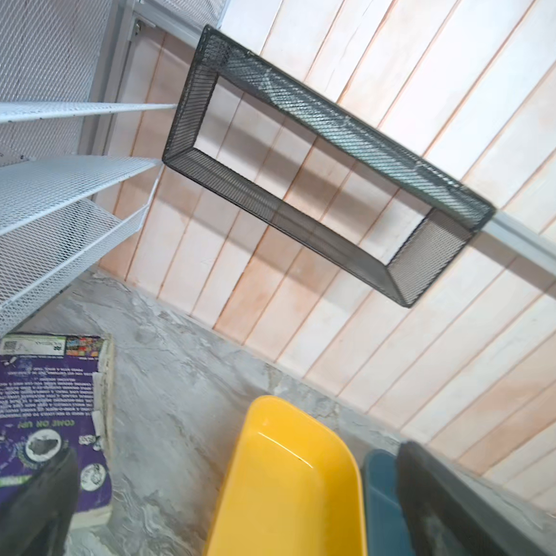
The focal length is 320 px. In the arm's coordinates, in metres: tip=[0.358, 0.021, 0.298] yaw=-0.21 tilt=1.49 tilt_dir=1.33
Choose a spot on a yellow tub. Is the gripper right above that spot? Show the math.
Yellow tub: pixel (290, 503)
Spot straight below the gripper: below the image
Gap right in the image ≈ 0.211 m
Gap up in the image ≈ 0.154 m
Image right, in the arm's axes = (cos(yaw), sin(yaw)) = (cos(-0.21), sin(-0.21)) = (0.978, -0.208)
Image up, in the arm's axes = (-sin(yaw), cos(yaw)) = (0.208, 0.978)
Move = gap right * image right + gap up * image up = 0.211 * (0.978, -0.208) + 0.154 * (0.208, 0.978) = (0.238, 0.107) m
Target = tip + move = (0.358, 0.021) + (0.238, 0.107) = (0.596, 0.128) m
Length of the move = sqrt(0.238^2 + 0.107^2) = 0.261 m
Lined up (within 0.02 m)? 0.261 >= 0.02, so no
